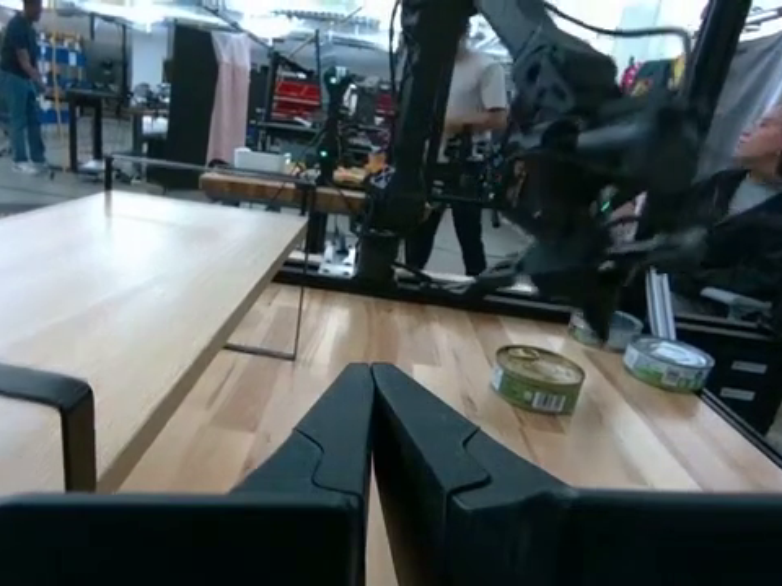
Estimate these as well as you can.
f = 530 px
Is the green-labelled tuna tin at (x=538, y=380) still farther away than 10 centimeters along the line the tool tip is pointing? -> Yes
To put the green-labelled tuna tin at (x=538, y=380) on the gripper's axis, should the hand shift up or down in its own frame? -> Down
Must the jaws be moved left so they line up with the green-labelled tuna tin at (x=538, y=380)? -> No
